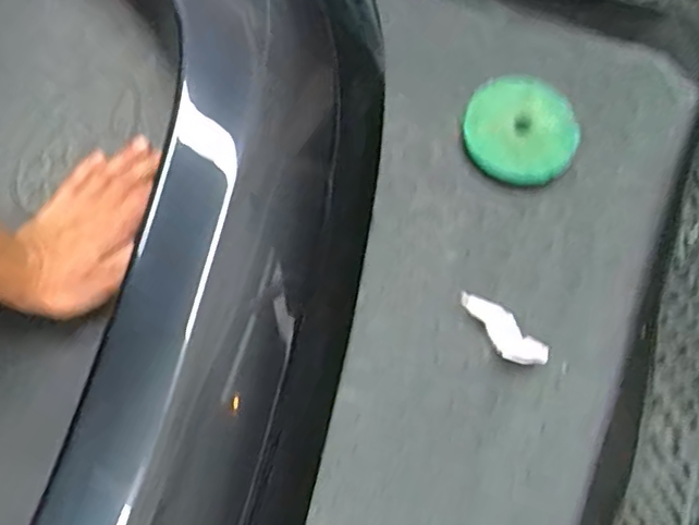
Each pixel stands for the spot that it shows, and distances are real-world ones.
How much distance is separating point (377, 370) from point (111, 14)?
405 mm

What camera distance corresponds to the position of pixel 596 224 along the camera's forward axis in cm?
54.7

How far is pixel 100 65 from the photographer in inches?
22.34

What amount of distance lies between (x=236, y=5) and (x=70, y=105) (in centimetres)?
16.9

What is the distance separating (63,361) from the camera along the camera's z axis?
517 millimetres

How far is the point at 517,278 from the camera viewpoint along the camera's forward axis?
0.526 meters

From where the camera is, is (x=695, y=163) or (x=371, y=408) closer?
(x=371, y=408)

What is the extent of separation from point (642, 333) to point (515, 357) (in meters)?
0.098

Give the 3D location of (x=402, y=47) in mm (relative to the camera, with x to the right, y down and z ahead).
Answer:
(58, -235, 708)

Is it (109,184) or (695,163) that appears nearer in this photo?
(109,184)

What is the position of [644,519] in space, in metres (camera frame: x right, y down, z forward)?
(0.213, 0.186, 0.469)

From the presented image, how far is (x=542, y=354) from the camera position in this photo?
0.480 m

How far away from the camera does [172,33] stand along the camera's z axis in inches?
21.95

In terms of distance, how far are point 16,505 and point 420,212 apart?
0.381m

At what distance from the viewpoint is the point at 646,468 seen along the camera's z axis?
48.1 cm

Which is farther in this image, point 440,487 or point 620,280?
point 620,280

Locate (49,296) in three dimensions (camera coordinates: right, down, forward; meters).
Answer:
(-0.211, 0.024, 0.456)

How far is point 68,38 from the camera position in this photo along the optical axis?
58.8 centimetres

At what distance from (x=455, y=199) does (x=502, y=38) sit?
0.638ft

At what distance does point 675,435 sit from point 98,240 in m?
0.460

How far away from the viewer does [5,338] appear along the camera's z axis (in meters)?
0.519
